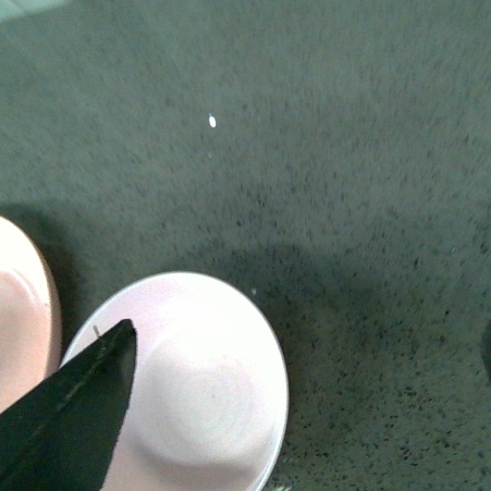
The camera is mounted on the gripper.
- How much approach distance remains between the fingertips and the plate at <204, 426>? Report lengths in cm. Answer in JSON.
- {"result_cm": 7.0}
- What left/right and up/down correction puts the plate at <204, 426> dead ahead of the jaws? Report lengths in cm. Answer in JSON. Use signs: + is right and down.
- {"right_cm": -4.5, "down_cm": 13.0}
